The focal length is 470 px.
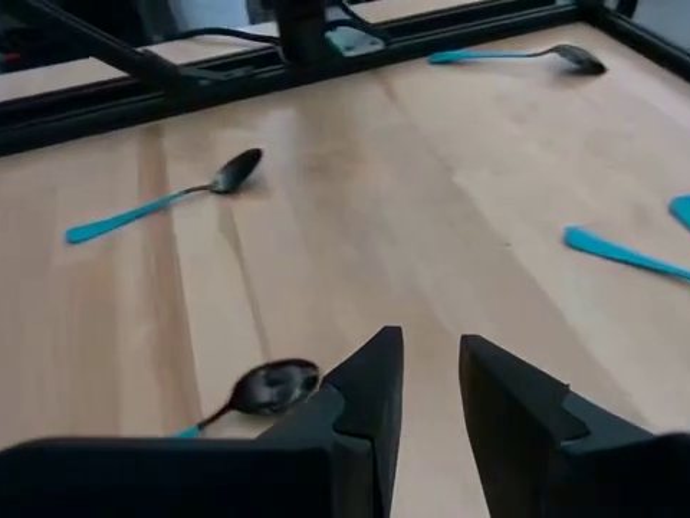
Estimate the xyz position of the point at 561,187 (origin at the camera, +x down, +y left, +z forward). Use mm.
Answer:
(-60, -182, 375)

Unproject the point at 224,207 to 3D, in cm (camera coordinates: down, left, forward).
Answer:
(-4.3, 10.0, 40.5)

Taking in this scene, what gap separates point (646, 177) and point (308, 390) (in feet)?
1.078

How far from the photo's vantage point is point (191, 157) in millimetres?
459

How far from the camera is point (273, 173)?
429 mm

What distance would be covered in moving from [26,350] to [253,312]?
0.151 metres

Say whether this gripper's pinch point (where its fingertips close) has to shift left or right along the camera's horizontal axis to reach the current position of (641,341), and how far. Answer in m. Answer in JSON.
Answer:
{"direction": "right", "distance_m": 0.167}

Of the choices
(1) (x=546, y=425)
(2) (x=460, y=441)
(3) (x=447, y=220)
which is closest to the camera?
(1) (x=546, y=425)

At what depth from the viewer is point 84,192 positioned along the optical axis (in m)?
0.440

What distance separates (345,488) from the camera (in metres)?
0.040

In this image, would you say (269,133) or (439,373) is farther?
(269,133)

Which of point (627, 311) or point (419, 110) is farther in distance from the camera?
point (419, 110)

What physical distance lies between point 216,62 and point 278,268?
31.3cm

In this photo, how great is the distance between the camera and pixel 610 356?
0.894 ft

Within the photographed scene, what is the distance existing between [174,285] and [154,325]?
0.114 feet

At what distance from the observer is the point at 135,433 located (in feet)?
0.924

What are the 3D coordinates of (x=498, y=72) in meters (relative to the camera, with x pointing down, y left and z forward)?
(-0.210, -0.173, 0.508)

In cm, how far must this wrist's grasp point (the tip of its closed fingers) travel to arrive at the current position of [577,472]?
5.7

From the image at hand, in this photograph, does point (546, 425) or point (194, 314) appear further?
point (194, 314)

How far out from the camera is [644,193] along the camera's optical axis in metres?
0.360

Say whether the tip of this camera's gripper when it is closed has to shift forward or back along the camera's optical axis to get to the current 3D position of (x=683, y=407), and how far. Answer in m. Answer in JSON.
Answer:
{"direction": "forward", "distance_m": 0.139}

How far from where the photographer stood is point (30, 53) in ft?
7.436

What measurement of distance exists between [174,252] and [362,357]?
0.322 meters

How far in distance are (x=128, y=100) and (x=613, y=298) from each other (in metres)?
0.493

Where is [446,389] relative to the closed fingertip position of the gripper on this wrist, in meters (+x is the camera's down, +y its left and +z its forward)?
(0.059, -0.039, 0.167)

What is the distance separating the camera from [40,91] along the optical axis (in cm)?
56.4

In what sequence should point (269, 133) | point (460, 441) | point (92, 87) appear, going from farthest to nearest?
point (92, 87), point (269, 133), point (460, 441)
